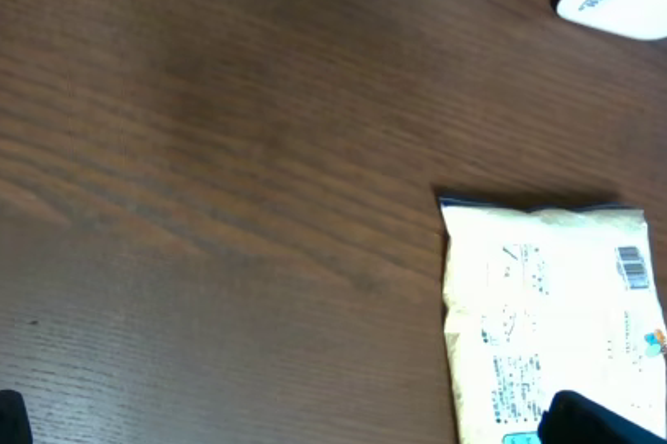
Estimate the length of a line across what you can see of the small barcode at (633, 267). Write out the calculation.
True size ≈ 2.4 cm
Opposite edges: (628, 247), (638, 288)
Size in pixels = sqrt((638 - 628)^2 + (288 - 247)^2) = 42 px
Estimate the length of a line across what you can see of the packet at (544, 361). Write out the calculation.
True size ≈ 11.6 cm
Opposite edges: (451, 363), (662, 359)
Size in pixels = sqrt((662 - 451)^2 + (363 - 359)^2) = 211 px
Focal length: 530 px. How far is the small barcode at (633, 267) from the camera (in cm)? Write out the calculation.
Depth = focal length * true size / size in pixels = 530 * 2.4 / 42 = 30.3 cm
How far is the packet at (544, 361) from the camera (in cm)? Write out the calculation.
Depth = focal length * true size / size in pixels = 530 * 11.6 / 211 = 29.1 cm
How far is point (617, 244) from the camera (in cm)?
29.9
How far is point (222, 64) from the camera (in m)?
0.299
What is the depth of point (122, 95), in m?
0.288
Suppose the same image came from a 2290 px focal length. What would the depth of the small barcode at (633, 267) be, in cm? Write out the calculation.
Depth = focal length * true size / size in pixels = 2290 * 2.4 / 42 = 130.9 cm
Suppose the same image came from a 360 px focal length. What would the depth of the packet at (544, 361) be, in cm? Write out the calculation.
Depth = focal length * true size / size in pixels = 360 * 11.6 / 211 = 19.8 cm
